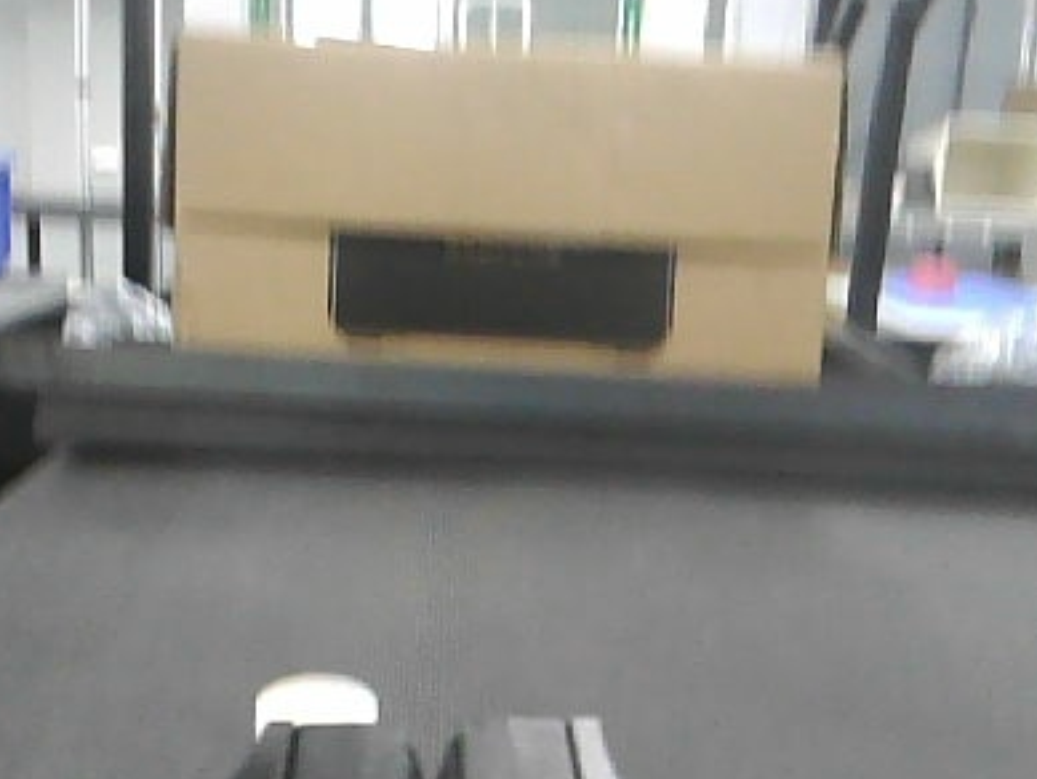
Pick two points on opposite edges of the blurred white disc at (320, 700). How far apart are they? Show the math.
Real size ≈ 5.2 cm
Edge pixels: (257, 708), (376, 694)
Apparent size = √((376 − 257)² + (708 − 694)²) = 120 px
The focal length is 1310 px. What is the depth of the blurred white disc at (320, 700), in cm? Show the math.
Depth = focal length × real size / apparent size = 1310 × 5.2 / 120 = 56.8 cm
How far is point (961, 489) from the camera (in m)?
0.952
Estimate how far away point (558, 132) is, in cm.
93.8
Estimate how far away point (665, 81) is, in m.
0.931
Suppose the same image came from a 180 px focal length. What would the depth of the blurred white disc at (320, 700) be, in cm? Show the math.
Depth = focal length × real size / apparent size = 180 × 5.2 / 120 = 7.8 cm
